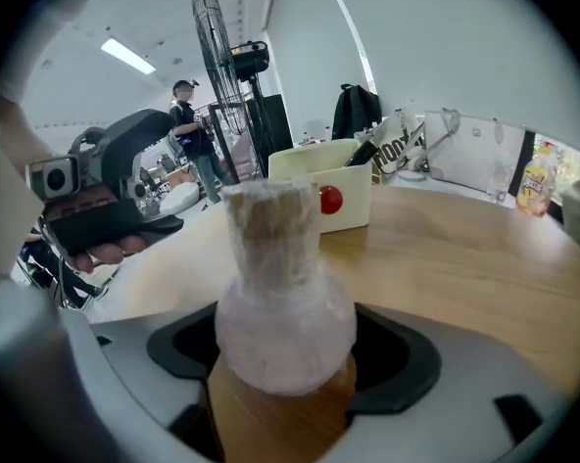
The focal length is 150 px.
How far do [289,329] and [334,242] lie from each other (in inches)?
4.73

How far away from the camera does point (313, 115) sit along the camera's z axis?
1.452 m

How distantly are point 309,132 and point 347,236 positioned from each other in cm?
202.9

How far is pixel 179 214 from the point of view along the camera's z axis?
2.506m

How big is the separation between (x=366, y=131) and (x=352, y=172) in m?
0.592

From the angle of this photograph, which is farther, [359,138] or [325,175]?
[359,138]

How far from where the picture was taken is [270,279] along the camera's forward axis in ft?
0.251

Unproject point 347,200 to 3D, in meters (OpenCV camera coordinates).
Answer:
(0.067, -0.037, 0.164)

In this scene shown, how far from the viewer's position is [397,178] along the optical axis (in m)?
0.514

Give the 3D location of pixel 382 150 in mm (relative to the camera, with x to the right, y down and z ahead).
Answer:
(421, -371, 562)

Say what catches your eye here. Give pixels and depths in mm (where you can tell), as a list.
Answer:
- table [467,242]
- container [281,308]: 71 mm

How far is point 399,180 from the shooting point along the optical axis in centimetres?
50.3

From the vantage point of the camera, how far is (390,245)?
0.143 m

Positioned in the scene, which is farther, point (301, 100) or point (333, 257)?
point (301, 100)

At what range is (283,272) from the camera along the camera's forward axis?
77 mm

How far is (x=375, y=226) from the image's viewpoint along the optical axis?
0.176 m

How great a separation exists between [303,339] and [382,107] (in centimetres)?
120.0

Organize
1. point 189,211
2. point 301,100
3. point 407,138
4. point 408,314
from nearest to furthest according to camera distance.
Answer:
point 408,314, point 407,138, point 301,100, point 189,211
